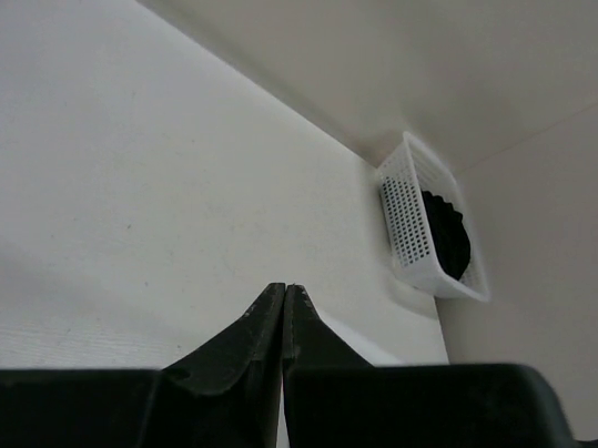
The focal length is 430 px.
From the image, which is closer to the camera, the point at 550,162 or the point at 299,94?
the point at 299,94

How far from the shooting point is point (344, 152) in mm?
903

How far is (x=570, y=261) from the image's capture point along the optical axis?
33.09 inches

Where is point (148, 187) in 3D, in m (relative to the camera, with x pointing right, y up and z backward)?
(-0.173, 0.041, -0.498)

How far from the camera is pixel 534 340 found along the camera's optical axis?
2.748 ft

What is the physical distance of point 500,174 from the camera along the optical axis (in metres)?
1.00

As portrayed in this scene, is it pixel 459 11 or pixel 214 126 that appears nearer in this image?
pixel 214 126

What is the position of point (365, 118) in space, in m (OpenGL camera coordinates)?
(0.137, 0.217, -0.902)

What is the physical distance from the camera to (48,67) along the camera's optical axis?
46.5 centimetres

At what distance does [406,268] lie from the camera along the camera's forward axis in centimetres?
82.8

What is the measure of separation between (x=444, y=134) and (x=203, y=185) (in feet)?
2.01

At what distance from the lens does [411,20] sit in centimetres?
71.2

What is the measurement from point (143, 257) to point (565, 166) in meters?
0.86

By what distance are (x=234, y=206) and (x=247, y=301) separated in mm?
133

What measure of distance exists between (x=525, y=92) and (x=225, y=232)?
0.68m

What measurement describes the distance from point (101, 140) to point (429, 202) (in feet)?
2.42

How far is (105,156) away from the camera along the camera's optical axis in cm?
47.2

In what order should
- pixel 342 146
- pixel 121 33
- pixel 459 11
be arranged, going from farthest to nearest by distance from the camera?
pixel 342 146 → pixel 459 11 → pixel 121 33

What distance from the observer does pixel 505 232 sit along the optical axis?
3.127 feet

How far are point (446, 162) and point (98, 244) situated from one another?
848 millimetres

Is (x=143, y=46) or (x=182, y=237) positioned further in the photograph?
(x=143, y=46)

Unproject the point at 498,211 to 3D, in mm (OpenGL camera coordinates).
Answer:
(453, 28, -982)

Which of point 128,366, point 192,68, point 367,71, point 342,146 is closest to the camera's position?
point 128,366
